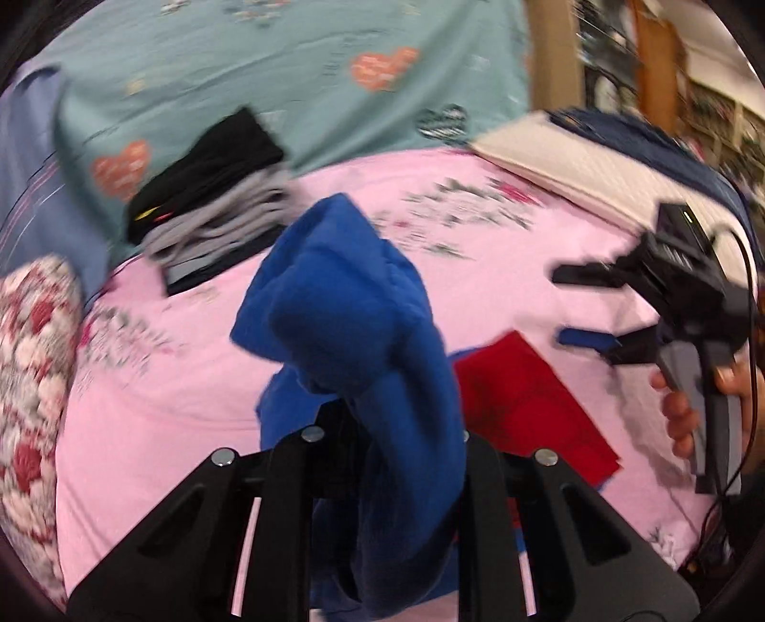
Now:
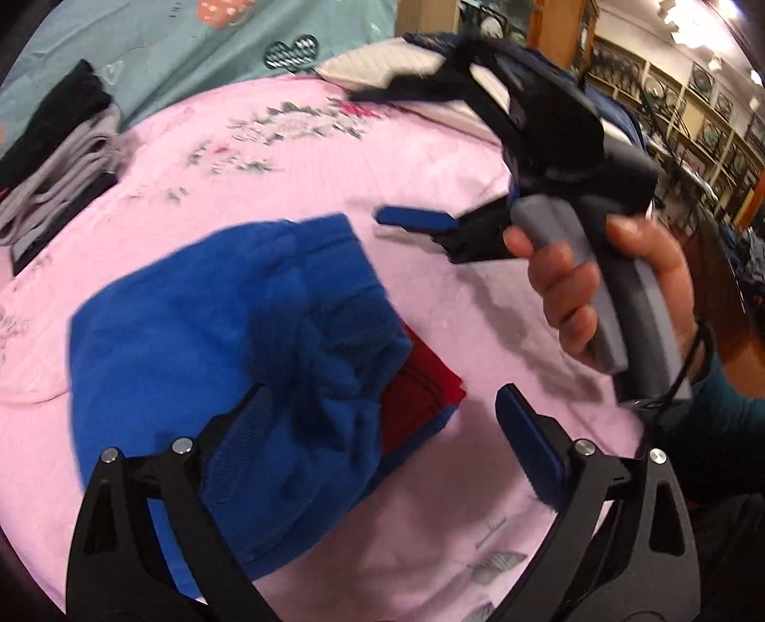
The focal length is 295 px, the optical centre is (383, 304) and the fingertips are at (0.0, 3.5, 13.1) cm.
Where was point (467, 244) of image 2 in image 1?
[621, 359]
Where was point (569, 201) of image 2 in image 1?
[693, 344]
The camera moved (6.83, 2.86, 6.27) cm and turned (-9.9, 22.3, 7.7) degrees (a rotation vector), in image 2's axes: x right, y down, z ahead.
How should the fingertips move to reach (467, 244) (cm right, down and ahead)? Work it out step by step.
Same point in image 1: (621, 359)
Lens distortion: too large to triangulate
Estimated depth: about 20.2 cm
Right of the camera: about 6.1 cm
Down from the camera: about -4.3 cm
From the fingertips = (right, down, depth) - fingertips = (6.1, -4.3, 20.2) - (0.0, 3.5, 13.1) = (6.1, -7.8, 7.1) cm
Between the fingers? no
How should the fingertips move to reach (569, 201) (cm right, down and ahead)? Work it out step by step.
Same point in image 1: (693, 344)
Lens distortion: too large to triangulate
Estimated depth: about 12.0 cm
Right of the camera: about 9.3 cm
Down from the camera: about -5.2 cm
From the fingertips = (right, down, depth) - fingertips = (9.3, -5.2, 12.0) - (0.0, 3.5, 13.1) = (9.3, -8.7, -1.1) cm
Between the fingers? no
